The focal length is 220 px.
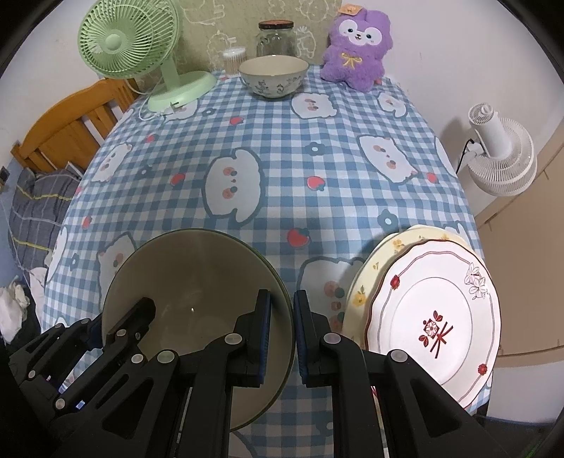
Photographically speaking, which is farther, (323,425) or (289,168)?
(289,168)

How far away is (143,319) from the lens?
121 mm

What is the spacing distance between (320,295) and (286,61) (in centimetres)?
41.5

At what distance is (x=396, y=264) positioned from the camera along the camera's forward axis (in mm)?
161

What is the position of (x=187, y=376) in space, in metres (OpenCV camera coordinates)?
(-0.034, 0.049, 0.063)

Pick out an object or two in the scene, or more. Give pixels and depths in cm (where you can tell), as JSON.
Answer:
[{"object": "smaller floral bowl", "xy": [273, 79], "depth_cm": 27.1}, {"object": "glass jar", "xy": [277, 35]}, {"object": "yellow-rimmed plate", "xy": [373, 268], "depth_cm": 17.1}, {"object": "blue checked tablecloth", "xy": [282, 159], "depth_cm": 27.5}, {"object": "white fan", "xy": [500, 155]}, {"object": "purple plush", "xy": [355, 46]}]

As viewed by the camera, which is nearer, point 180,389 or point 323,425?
point 180,389

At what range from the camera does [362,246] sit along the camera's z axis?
22.2cm

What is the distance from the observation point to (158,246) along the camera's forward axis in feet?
0.445

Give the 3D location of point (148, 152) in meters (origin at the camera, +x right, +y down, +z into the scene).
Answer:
(-0.224, -0.153, 0.296)

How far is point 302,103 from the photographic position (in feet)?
1.097

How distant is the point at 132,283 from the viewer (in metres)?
0.128

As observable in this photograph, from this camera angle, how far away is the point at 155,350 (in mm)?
132

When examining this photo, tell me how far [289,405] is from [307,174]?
260 mm

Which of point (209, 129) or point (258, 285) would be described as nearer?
point (258, 285)

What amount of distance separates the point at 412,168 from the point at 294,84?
236 mm

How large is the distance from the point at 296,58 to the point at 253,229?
348mm

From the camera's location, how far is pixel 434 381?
4.8cm
